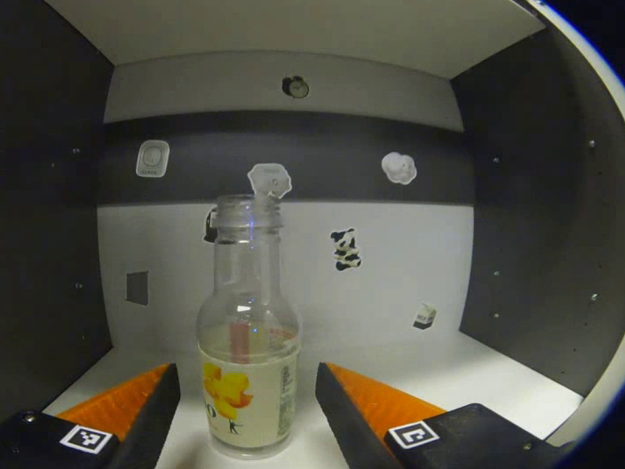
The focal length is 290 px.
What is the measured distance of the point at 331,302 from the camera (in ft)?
1.06

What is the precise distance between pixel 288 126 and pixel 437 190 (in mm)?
214

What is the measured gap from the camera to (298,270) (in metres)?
0.31

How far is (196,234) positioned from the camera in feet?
0.92

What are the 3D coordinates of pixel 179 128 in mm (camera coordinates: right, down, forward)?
(-141, -138, 271)

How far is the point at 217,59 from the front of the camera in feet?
0.92

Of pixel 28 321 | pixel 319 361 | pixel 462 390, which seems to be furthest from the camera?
pixel 319 361

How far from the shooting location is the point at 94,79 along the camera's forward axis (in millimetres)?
210

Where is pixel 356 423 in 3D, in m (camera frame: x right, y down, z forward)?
(0.024, 0.085, 0.091)

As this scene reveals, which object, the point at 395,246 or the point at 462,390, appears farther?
the point at 395,246

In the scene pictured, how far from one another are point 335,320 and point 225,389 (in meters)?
0.21

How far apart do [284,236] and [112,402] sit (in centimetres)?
24.6

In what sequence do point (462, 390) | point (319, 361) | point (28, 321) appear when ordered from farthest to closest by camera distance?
point (319, 361) > point (462, 390) > point (28, 321)

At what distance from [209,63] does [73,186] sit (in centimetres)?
23.4

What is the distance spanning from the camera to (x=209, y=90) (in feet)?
0.92

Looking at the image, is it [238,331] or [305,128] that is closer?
[238,331]

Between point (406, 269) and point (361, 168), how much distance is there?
0.495 feet

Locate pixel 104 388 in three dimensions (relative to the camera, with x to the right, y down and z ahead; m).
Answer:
(-0.194, 0.176, 0.184)

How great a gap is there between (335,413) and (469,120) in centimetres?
43.5

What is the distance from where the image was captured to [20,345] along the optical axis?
111 millimetres

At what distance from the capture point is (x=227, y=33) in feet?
0.82

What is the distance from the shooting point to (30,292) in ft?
0.45

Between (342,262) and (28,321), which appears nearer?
(28,321)
